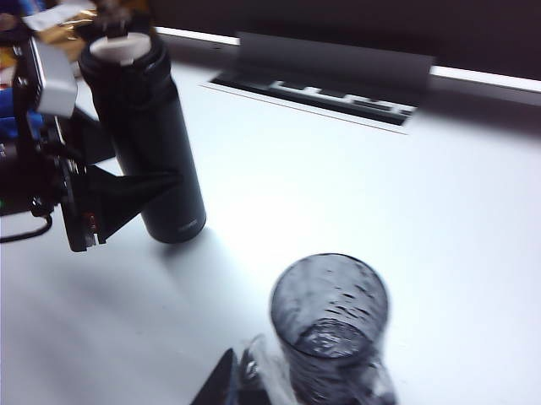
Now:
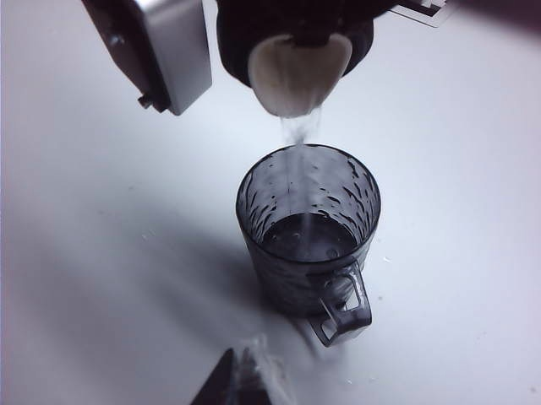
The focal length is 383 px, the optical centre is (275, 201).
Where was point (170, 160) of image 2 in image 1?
[198, 274]
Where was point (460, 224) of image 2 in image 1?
[462, 305]
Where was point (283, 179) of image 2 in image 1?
[303, 284]
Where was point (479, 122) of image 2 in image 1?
[461, 211]
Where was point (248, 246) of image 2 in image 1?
[283, 348]
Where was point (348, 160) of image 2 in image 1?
[357, 263]
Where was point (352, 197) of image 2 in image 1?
[364, 292]
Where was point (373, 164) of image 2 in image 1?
[376, 258]
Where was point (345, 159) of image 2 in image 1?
[354, 262]
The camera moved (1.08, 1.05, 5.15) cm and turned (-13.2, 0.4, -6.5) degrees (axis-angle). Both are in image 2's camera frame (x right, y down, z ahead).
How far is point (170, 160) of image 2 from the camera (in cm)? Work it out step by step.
In image 1: (198, 274)
Lens distortion: small
Without the rotation = (198, 274) rotated by (13.2, -0.4, 6.5) degrees = (194, 176)
Parallax in x = 194 - 170 = 24 px
Pixels from centre = 194 - 275 = -81 px
Depth = (focal length * move right - pixels from centre * move ahead) / parallax = (383 * 1.08 - (-81) * 5.15) / 24 = (413.64 - (-417.15)) / 24 = 830.79 / 24 = 34.6 cm
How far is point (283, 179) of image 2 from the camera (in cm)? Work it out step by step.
In image 1: (303, 284)
Lens distortion: small
Without the rotation = (303, 284) rotated by (13.2, -0.4, 6.5) degrees = (295, 197)
Parallax in y = 197 - 179 = 18 px
Pixels from centre = 197 - 201 = -4 px
Depth = (focal length * move down - pixels from centre * move ahead) / parallax = (383 * 1.05 - (-4) * 5.15) / 18 = (402.15 - (-20.6)) / 18 = 422.75 / 18 = 23.5 cm
